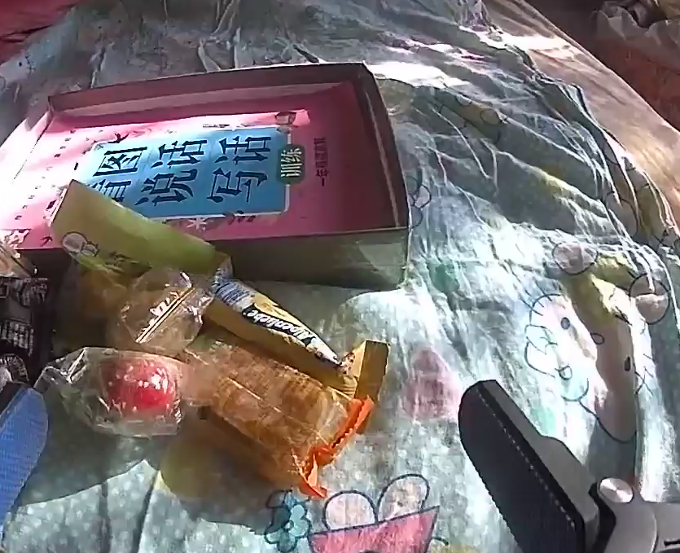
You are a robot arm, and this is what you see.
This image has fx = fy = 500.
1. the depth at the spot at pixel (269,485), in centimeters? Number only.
19.7
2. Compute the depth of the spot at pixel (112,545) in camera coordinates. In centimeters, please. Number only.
17.2
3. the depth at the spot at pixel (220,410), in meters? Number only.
0.200
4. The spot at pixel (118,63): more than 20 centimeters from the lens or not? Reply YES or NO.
YES
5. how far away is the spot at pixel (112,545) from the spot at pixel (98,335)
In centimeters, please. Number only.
10.8
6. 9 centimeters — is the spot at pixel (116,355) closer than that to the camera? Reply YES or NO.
NO
